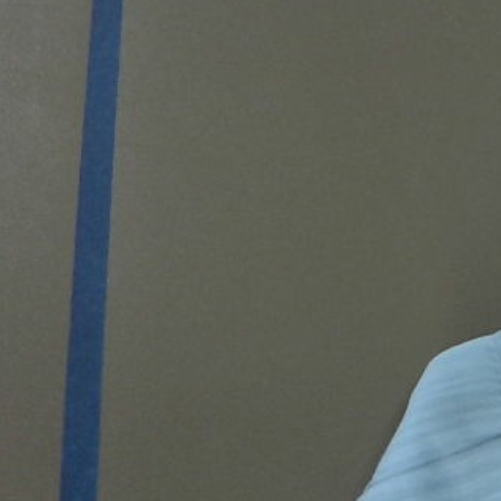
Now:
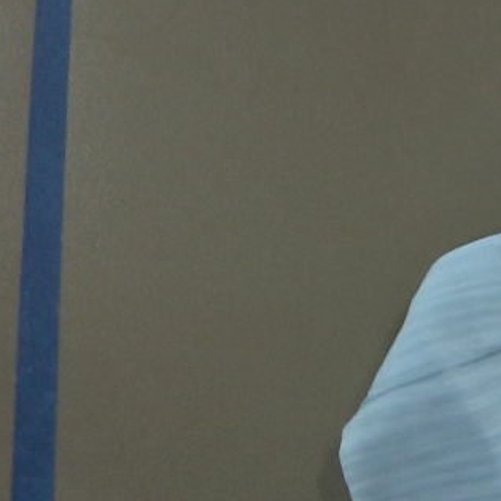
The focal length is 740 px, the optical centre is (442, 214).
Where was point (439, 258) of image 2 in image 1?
[436, 356]
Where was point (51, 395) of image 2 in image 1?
[93, 472]
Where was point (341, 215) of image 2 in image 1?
[350, 315]
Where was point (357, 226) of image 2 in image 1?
[364, 325]
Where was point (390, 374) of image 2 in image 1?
[392, 460]
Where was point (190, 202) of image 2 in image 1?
[218, 300]
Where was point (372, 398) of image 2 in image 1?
[375, 483]
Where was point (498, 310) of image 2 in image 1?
[486, 404]
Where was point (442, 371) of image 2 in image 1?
[437, 457]
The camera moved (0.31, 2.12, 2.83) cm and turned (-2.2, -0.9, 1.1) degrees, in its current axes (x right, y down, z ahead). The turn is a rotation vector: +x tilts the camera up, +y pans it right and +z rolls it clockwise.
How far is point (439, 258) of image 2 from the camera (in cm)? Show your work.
Match in image 1: (436, 356)
Lens distortion: small
With the camera's turn undone = (436, 356) rotated by (2.2, 0.9, -1.1) degrees = (450, 327)
Parallax in y = 327 - 258 = 69 px
Pixels from centre = 327 - 214 = 113 px
Depth = (focal length · move down - pixels from centre · move ahead) / parallax = (740 · 2.12 - 113 · 2.83) / 69 = (1568.8 - 319.79) / 69 = 1249.01 / 69 = 18.1 cm
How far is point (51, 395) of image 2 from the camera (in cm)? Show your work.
Match in image 1: (93, 472)
Lens distortion: small
With the camera's turn undone = (93, 472) rotated by (2.2, 0.9, -1.1) degrees = (116, 445)
Parallax in x = 116 - 51 = 65 px
Pixels from centre = 116 - 442 = -326 px
Depth = (focal length · move right - pixels from centre · move ahead) / parallax = (740 · 0.31 - (-326) · 2.83) / 65 = (229.4 - (-922.58)) / 65 = 1151.98 / 65 = 17.7 cm
